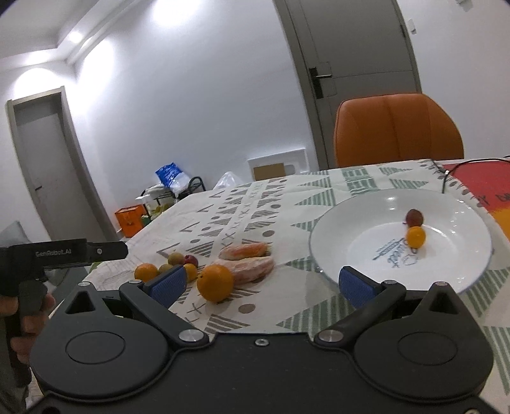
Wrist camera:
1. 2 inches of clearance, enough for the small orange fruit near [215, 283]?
Yes
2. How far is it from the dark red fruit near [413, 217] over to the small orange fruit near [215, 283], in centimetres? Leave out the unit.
24.5
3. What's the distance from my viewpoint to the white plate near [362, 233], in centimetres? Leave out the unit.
27.9
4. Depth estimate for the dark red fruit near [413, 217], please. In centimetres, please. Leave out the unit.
25.0
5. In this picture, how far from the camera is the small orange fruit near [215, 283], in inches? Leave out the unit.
9.4
